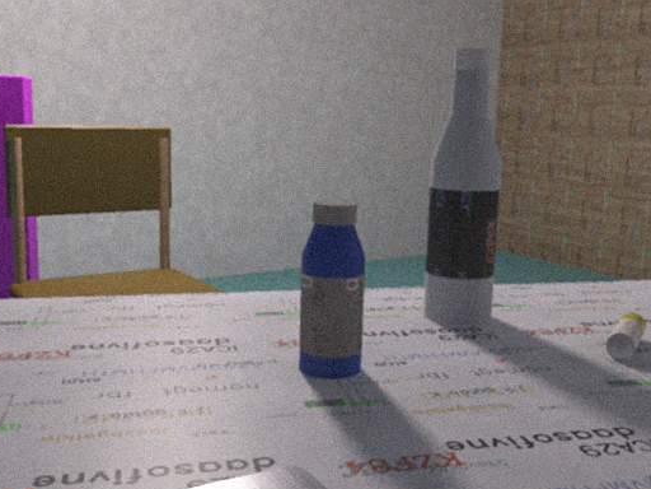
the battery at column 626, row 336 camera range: 570 millimeters
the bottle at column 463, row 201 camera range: 640 millimeters
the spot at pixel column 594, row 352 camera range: 593 millimeters
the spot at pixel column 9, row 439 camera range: 417 millimeters
